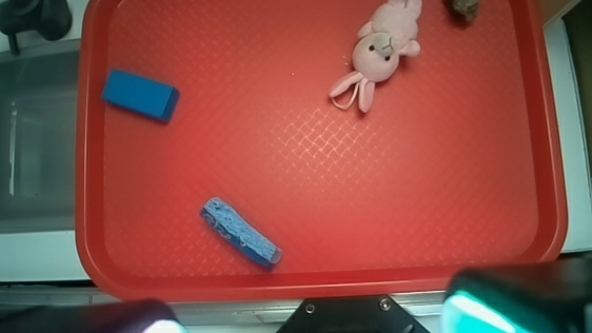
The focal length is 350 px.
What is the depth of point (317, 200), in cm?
29.2
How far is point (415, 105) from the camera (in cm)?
30.1
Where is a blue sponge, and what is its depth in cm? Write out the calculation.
Position in the image: (240, 232)
Opposite edges: (206, 203), (274, 264)
Size in the image = √((274 − 206)² + (264 − 203)²) = 91 px
Real size ≈ 7.0 cm
Distance = focal length × real size ÷ size in the image = 350 × 7.0 ÷ 91 = 26.9 cm
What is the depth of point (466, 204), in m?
0.295
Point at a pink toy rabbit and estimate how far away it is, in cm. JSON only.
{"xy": [380, 47], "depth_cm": 26.6}
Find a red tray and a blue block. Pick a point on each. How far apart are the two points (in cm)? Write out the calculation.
Red tray: pixel (316, 282), depth ≈ 27.6 cm
Blue block: pixel (140, 94), depth ≈ 28.0 cm
Offset across the image ≈ 21.1 cm
Depth offset = 28.0 − 27.6 = 0.4 cm
Straight-line distance = √(offset across the image² + depth offset²) = √(21.1² + 0.4²) = 21.1 cm
